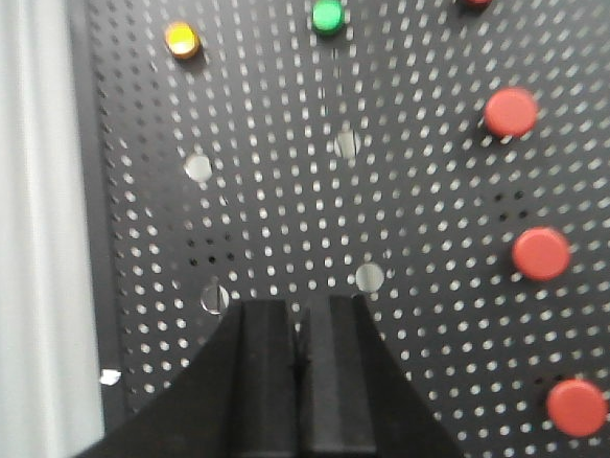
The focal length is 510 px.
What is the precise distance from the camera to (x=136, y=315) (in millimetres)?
425

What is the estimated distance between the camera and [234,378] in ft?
0.277

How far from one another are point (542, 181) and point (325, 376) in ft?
1.148

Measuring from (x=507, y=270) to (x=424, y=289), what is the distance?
62 mm

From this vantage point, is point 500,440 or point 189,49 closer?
point 500,440

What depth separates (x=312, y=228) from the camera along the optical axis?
1.350 feet

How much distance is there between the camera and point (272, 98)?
0.426 metres

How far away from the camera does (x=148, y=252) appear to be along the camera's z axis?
432 millimetres

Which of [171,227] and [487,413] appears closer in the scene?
[487,413]

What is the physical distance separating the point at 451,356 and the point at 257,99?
25.5 centimetres

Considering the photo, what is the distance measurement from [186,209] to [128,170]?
6.5 cm

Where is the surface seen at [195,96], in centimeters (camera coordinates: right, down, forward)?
(-9.4, -11.4, 43.7)

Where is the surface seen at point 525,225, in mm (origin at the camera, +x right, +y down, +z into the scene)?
(163, -3, 384)

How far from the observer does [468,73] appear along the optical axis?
39.8 cm

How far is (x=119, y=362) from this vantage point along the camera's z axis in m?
0.423

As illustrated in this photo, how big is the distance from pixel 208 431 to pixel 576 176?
1.270ft

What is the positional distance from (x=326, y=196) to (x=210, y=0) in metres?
0.203

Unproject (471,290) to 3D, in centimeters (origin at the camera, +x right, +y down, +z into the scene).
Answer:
(12.6, 4.6, 39.5)

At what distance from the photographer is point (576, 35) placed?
0.393 meters

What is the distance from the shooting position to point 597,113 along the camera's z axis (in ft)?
1.273
